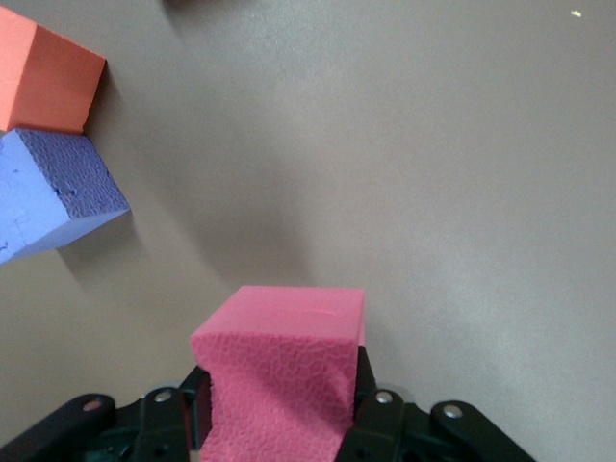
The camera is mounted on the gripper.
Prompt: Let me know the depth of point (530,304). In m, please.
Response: 0.258 meters

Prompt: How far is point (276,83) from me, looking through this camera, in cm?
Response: 24.7 centimeters

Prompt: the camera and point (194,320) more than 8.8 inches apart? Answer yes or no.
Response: yes

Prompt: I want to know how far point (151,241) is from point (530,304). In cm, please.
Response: 27.5 centimeters

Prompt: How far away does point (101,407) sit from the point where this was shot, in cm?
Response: 10.7 centimeters

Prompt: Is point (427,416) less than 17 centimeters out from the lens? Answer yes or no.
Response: yes

